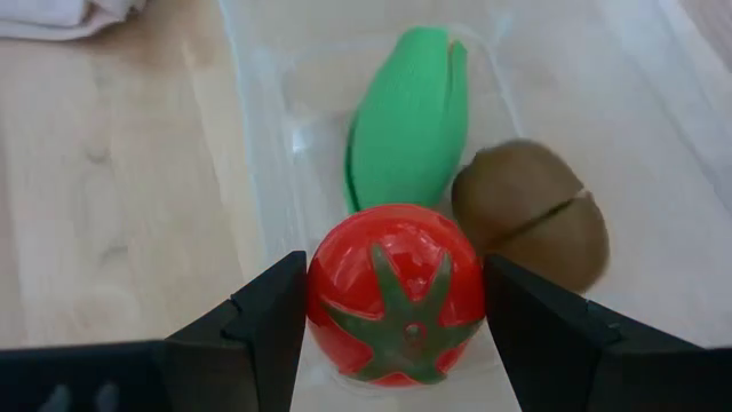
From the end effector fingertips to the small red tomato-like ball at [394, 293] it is 16 millimetres.
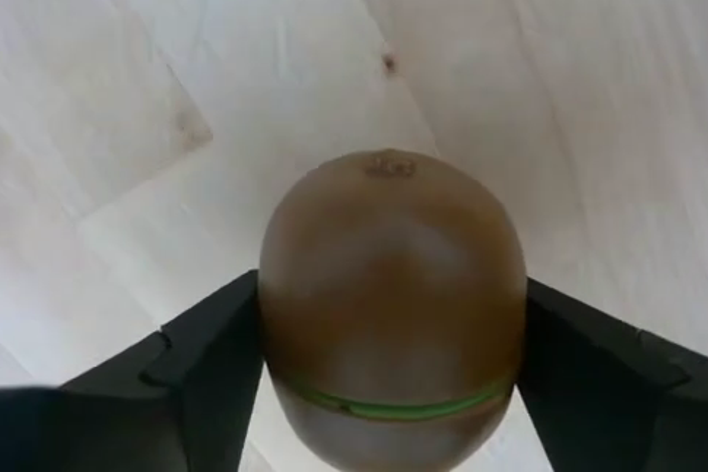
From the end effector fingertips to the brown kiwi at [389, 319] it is 31 millimetres.
